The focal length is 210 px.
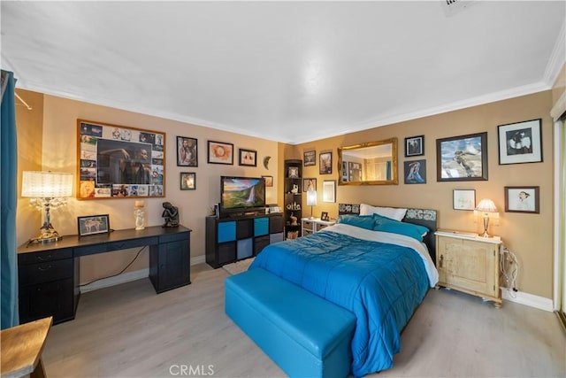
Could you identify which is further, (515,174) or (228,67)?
(515,174)

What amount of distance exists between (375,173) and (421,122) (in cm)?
106

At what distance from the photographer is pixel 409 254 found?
2.40m

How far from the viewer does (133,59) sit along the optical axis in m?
2.04

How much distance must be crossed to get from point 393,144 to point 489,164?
49.8 inches

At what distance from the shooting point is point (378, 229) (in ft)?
10.6

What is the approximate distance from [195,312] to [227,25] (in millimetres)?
2808

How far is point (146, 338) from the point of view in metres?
1.95

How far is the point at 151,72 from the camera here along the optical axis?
2256 mm

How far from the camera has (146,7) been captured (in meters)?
1.44

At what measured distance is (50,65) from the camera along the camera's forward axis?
2146 mm

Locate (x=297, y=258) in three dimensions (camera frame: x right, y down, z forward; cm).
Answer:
(16, 74, 225)

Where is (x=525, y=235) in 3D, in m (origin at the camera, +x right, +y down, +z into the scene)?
(2.96, 0.57, 2.55)

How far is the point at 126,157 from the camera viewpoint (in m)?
3.07

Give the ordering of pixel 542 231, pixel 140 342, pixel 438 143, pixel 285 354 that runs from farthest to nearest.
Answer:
pixel 438 143 → pixel 542 231 → pixel 140 342 → pixel 285 354

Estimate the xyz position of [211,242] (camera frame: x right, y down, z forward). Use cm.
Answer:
(-127, 95, 373)

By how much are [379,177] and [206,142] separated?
3.28m

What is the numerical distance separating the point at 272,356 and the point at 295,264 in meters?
0.79

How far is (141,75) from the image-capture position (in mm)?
2328

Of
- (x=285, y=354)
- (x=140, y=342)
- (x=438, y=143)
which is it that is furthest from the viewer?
(x=438, y=143)

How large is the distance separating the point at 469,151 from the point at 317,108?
2220 mm

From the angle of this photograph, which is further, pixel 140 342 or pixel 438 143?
pixel 438 143
